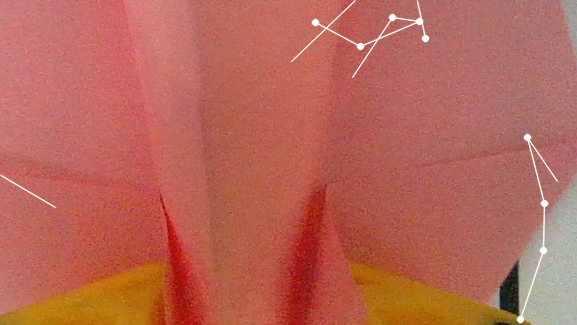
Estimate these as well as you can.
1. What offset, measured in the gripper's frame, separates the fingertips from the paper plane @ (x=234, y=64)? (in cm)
left by 0.2, up by 4.7, forward by 0.7
